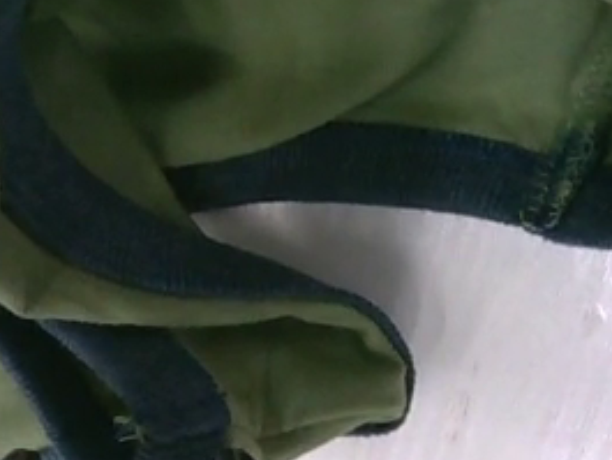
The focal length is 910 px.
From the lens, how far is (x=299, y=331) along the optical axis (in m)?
0.163

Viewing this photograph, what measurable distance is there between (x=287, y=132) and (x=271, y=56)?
0.015 meters

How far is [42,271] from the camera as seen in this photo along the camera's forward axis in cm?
13.1

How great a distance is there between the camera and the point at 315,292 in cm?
15.7

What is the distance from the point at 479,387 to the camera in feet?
0.581

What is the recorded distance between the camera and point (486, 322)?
6.86 inches

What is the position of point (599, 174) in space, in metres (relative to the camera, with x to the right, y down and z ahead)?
(0.045, -0.008, 0.153)

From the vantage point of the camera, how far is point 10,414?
17.6cm

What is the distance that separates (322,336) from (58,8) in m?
0.073

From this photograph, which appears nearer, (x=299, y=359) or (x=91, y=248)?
(x=91, y=248)

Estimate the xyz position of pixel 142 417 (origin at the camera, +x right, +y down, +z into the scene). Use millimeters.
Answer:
(-26, 30, 143)

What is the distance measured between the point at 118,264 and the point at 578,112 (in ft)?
0.259

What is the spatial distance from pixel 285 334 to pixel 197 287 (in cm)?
2.5

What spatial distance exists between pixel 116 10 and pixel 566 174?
0.249 ft

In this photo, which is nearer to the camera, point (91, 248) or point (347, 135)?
point (91, 248)

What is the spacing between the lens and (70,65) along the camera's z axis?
0.468 ft

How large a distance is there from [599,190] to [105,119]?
0.256ft

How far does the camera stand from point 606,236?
14.2cm

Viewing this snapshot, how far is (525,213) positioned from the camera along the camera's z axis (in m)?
0.155

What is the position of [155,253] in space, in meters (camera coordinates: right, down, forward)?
(-0.024, 0.004, 0.142)
